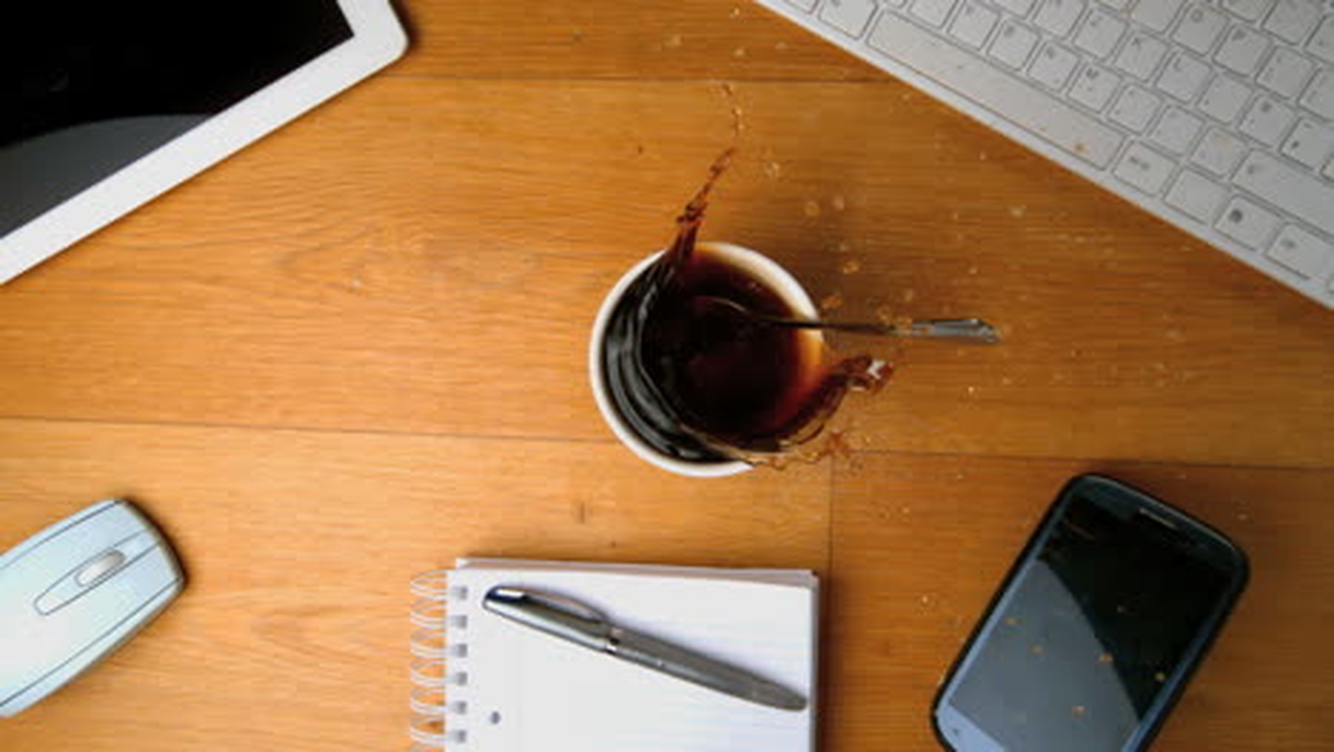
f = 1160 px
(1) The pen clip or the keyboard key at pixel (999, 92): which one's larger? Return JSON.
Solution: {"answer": "keyboard key"}
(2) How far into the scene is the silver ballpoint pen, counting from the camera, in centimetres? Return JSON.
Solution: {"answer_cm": 47.6}
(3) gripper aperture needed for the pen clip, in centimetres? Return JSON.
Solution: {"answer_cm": 0.5}
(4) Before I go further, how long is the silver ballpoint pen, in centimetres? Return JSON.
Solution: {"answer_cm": 13.7}
